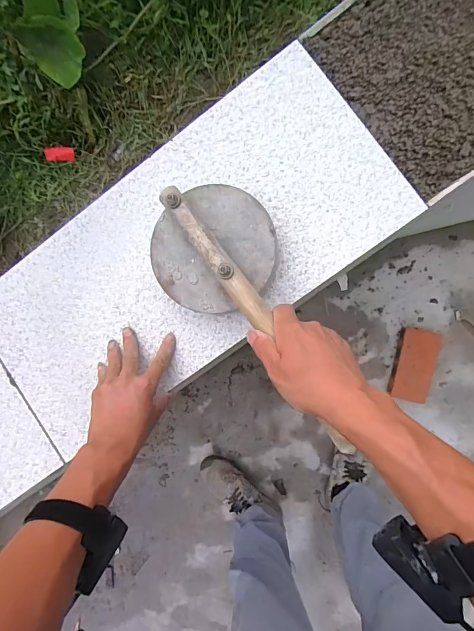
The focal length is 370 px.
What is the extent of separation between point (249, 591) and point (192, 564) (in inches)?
18.64

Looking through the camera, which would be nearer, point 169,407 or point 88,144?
point 169,407

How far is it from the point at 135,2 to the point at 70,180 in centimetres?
60.2

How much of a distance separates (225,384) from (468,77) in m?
0.850

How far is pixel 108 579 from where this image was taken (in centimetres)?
113.9

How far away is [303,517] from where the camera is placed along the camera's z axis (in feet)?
3.450

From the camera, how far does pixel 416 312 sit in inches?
40.51

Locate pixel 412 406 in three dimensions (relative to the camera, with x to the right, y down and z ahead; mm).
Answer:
(477, 246, 1013)

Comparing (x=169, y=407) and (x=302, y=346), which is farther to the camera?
(x=169, y=407)

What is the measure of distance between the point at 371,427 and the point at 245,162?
362 millimetres

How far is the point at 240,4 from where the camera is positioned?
1.217 metres

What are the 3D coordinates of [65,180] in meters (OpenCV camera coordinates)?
(-0.623, -0.492, 1.358)

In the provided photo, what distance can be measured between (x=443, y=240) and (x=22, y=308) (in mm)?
1005

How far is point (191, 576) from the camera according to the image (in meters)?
1.097

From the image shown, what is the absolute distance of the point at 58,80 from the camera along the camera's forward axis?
3.761 ft

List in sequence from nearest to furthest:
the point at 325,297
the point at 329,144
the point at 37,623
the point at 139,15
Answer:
the point at 37,623, the point at 329,144, the point at 325,297, the point at 139,15

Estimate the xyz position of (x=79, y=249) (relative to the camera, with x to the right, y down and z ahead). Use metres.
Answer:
(-0.218, -0.091, 0.515)

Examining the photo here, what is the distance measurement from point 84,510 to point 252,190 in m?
0.403

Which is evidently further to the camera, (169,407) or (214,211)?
(169,407)

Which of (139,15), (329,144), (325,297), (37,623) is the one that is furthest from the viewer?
(139,15)

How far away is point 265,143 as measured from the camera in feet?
1.593

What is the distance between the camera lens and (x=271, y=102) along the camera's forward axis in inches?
19.10

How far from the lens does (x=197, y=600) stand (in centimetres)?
108.9
